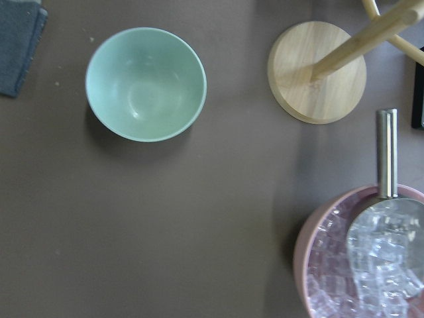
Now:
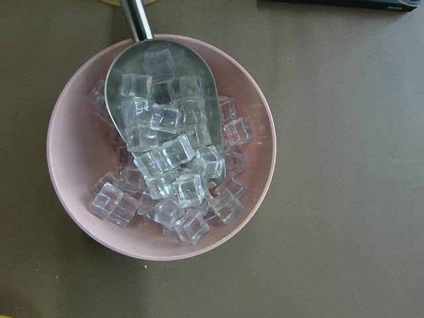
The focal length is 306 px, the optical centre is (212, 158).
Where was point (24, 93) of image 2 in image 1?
[220, 187]
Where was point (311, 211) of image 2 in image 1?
out of view
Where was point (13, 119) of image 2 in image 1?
[210, 209]
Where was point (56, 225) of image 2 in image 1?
[238, 305]
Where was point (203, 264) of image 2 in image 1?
out of view
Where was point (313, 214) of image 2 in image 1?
out of view
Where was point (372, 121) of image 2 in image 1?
out of view
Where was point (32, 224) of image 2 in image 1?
[219, 303]
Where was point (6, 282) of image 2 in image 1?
out of view
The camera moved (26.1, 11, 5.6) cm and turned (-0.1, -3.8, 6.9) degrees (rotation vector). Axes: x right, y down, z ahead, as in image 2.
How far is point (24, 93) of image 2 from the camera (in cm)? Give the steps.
Same point in image 1: (220, 187)
Lens distortion: small
Without the rotation = (220, 187) rotated by (0.1, 3.8, -6.9) degrees = (244, 184)
Parallax in x = 244 - 24 = 220 px
Pixels from centre = 244 - 212 = 32 px
Depth = (focal length × move right - pixels from centre × move ahead) / parallax = (306 × 26.1 - 32 × 5.6) / 220 = (7986.6 - 179.2) / 220 = 7807.4 / 220 = 35.5 cm
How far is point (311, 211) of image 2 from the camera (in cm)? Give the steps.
Same point in image 1: out of view, so can't triangulate
Estimated depth ≈ 37.7 cm
